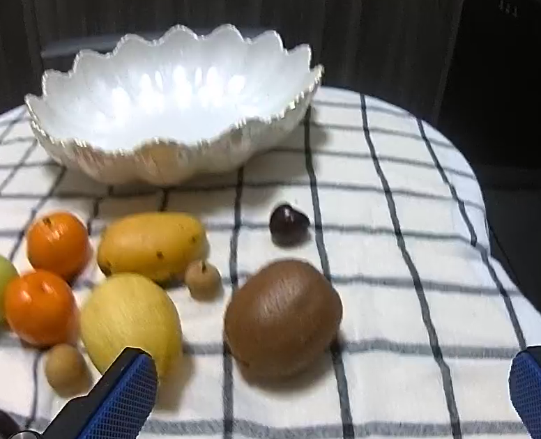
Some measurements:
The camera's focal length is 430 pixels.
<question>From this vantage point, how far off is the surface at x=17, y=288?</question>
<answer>approx. 0.221 metres</answer>
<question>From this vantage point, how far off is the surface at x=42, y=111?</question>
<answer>approx. 0.361 metres</answer>
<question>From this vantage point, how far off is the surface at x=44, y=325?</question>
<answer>approx. 0.219 metres</answer>
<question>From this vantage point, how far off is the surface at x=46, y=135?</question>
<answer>approx. 0.304 metres</answer>
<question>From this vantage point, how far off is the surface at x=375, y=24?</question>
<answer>approx. 0.877 metres</answer>
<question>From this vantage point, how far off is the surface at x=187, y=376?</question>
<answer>approx. 0.224 metres</answer>
